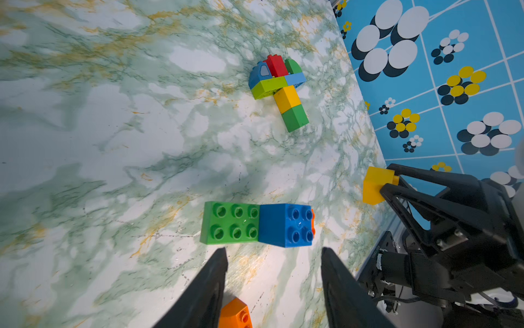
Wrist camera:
<question>If you convert top-origin pixel y to y-up coordinates using y' = height - y, which has the smaller y', the blue brick seen at column 284, row 223 or the yellow square seen at column 286, row 96?</question>
<answer>the blue brick</answer>
<question>Sweeping upward from the bottom border of the picture, would the green square seen at column 230, row 221 be reached before the yellow square seen at column 286, row 96?</question>
<answer>yes</answer>
